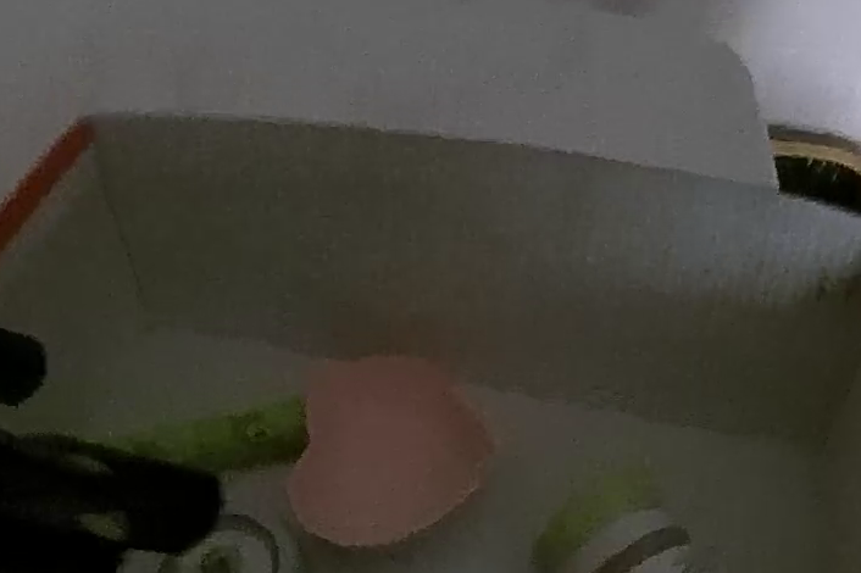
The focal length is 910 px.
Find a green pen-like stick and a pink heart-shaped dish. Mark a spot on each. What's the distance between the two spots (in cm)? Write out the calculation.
Green pen-like stick: pixel (220, 432), depth: about 31.7 cm
Pink heart-shaped dish: pixel (385, 461), depth: about 29.6 cm
Difference across the image: about 5.9 cm
Depth difference = 31.7 - 29.6 = 2.1 cm
Straight-line distance = sqrt(difference across the image^2 + depth difference^2) = sqrt(5.9^2 + 2.1^2) = 6.3 cm
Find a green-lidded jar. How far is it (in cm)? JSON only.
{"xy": [639, 554], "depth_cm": 23.8}
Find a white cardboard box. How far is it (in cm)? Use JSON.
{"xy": [481, 260], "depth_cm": 29.3}
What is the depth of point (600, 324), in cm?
29.7
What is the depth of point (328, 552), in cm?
29.5
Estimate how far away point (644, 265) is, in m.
0.27
